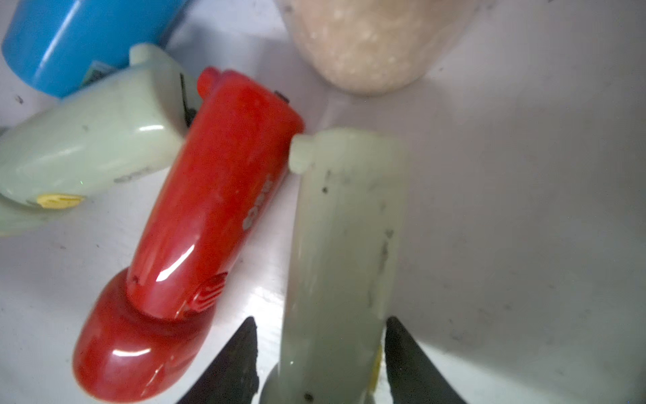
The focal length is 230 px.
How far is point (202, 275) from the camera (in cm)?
8.1
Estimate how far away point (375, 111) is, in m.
0.091
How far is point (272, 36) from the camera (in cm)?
9.6
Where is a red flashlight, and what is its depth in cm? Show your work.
Pixel: (146, 326)
Edge pixels: (146, 225), (231, 265)
Span in the image = √((231 - 146)² + (265 - 225)²) = 94 px
Physical span ≈ 3.2 cm
Depth = focal length × physical span / span in the image = 230 × 3.2 / 94 = 7.8 cm
